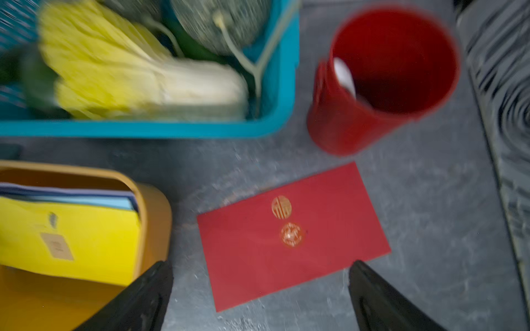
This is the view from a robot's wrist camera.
Prompt: Horizontally in the photo, is the path from the red paper envelope seen at <282, 238> to the red metal cup to the right or to the left?
(a) right (b) left
Response: a

Prompt: The red metal cup remains still. In the picture, must the red paper envelope seen at <282, 238> travel down or up to get to it?
(a) up (b) down
Response: a

Prompt: In image coordinates, must the bright yellow paper envelope seen at <78, 242> move up or down to reach the red metal cup?
(a) down (b) up
Response: b

Prompt: With respect to the red paper envelope seen at <282, 238>, is the bright yellow paper envelope seen at <78, 242> on the right or the left as seen in the photo?
(a) right (b) left
Response: b

